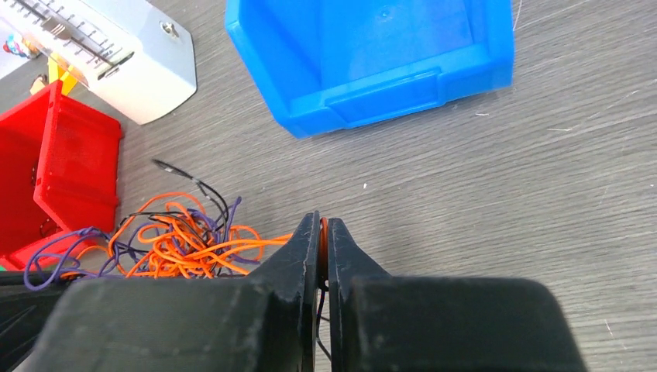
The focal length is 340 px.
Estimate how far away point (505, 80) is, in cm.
20.0
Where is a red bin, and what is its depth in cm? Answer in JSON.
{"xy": [60, 137], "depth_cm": 33.4}
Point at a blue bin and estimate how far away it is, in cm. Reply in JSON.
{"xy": [356, 62], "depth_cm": 28.6}
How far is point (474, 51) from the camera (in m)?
0.187
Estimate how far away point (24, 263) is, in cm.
35.2
